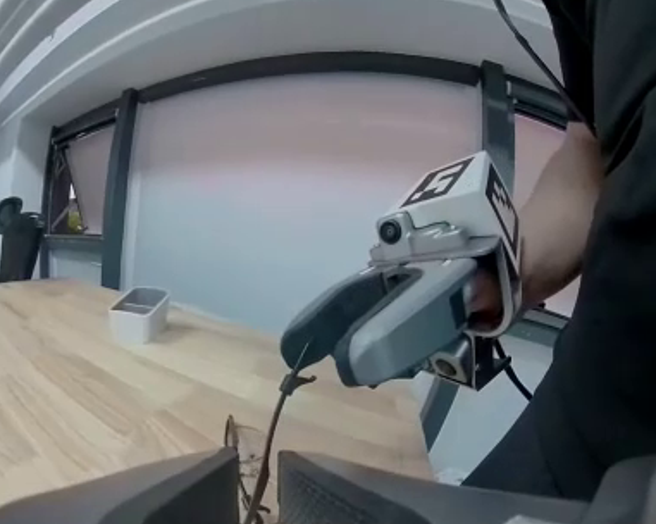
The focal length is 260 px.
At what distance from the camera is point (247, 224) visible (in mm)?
1105

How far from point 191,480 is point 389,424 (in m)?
0.341

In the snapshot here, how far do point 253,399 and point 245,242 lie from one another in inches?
34.61

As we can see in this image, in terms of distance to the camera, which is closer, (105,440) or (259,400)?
(105,440)

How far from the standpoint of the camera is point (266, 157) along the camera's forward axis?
3.602ft

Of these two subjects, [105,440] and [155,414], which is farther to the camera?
[155,414]

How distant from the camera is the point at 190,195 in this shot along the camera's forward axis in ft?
3.791

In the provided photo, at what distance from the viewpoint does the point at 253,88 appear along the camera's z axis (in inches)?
43.95

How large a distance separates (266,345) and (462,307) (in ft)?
1.573

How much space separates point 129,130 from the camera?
1.174 metres

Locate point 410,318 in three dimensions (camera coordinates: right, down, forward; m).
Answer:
(0.038, 0.024, 0.117)

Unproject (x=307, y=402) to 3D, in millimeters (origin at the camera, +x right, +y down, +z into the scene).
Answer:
(-22, 201, 340)

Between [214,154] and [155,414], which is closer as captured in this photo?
[155,414]

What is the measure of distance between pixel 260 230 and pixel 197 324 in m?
0.595

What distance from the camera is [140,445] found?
165 mm

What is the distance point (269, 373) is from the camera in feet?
1.343

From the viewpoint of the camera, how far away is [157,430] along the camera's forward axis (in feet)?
0.638

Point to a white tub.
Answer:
[140, 312]
